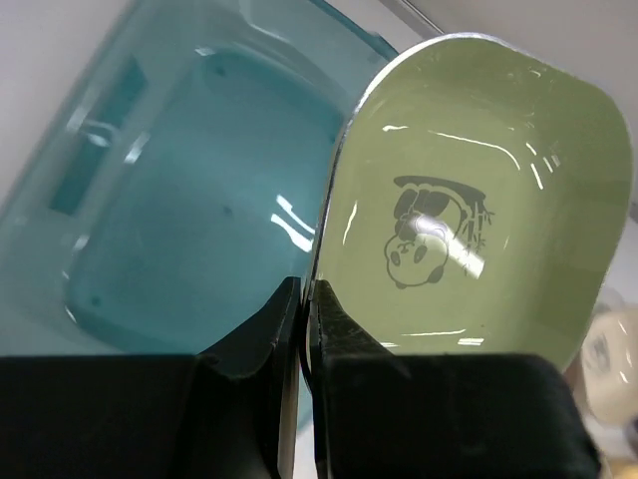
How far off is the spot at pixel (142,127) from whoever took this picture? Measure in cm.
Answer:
34.1
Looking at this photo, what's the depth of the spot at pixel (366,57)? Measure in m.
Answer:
0.347
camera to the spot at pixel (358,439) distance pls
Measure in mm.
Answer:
29
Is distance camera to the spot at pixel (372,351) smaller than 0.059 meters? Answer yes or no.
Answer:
No
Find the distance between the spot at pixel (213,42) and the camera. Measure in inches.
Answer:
14.4
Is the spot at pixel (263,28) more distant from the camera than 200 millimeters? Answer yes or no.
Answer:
Yes
